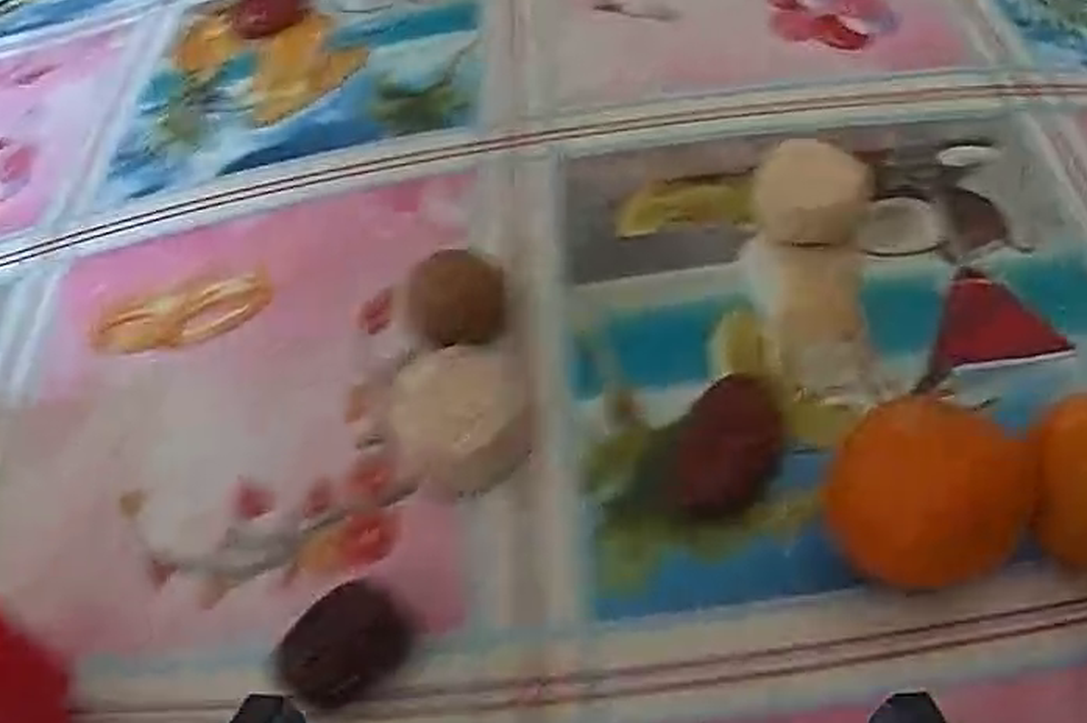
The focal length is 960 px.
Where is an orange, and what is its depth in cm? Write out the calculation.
Position in the image: (925, 497)
Edge pixels: (884, 582), (969, 412)
Span in pixels = √((969 - 884)² + (582 - 412)²) = 190 px
Physical span ≈ 3.1 cm
Distance from the camera = focal length × physical span / span in pixels = 960 × 3.1 / 190 = 15.7 cm
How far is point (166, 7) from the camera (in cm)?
33.1
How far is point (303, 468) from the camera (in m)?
0.197
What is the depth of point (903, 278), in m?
0.203
